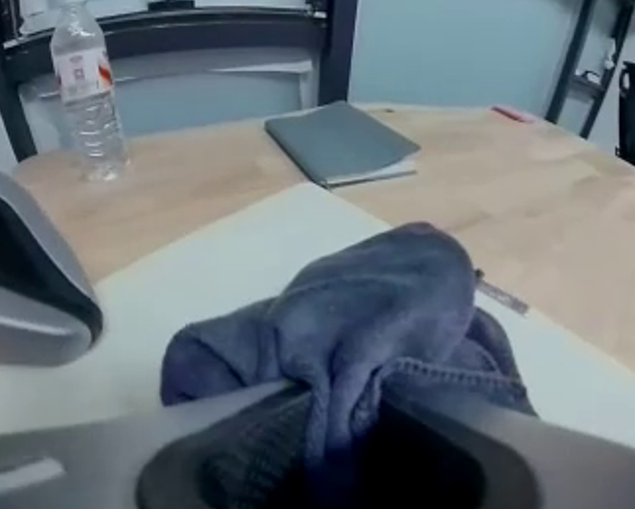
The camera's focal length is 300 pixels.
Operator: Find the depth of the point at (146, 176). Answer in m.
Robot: It's roughly 0.349 meters from the lens.
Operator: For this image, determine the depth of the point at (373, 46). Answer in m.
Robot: The point at (373, 46) sits about 0.869 meters away.
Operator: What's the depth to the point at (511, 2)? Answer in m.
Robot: The camera is 0.931 meters from the point at (511, 2).
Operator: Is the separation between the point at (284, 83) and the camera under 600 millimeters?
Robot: Nope
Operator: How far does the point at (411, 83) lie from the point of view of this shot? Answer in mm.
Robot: Maybe 1025 millimeters.
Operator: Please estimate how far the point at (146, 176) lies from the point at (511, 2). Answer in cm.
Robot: I get 163.4 centimeters.
